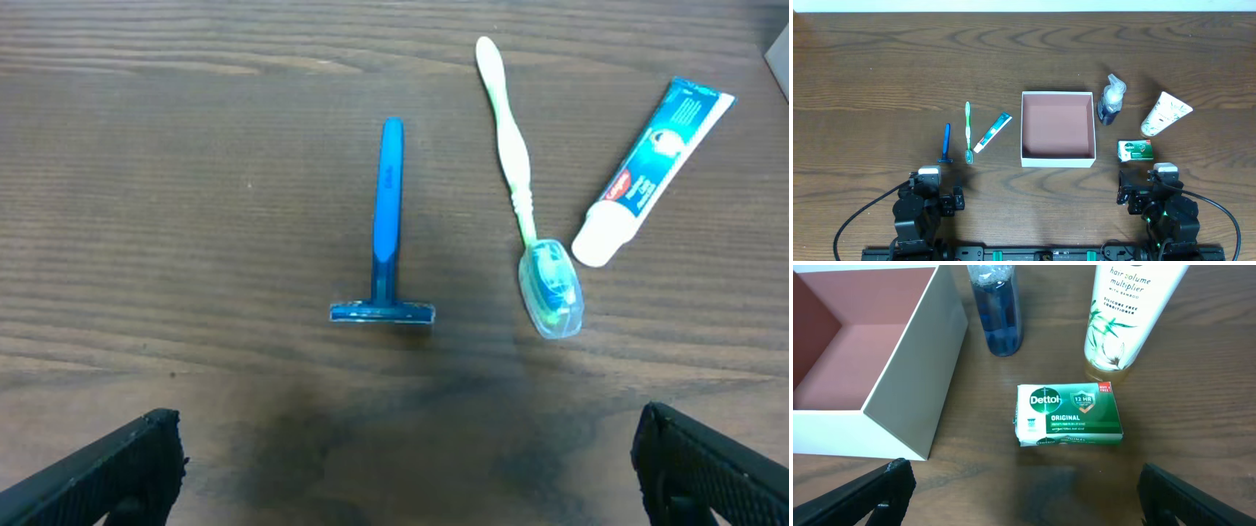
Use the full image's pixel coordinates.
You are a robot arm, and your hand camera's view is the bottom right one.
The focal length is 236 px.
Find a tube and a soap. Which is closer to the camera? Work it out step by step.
Tube: at (1129, 315), depth ≈ 16.8 cm
Soap: at (1068, 416), depth ≈ 19.3 cm
Depths: 16.8 < 19.3
Closer: tube
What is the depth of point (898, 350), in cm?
16.9
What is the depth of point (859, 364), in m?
0.289
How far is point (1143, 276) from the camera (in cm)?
14.1
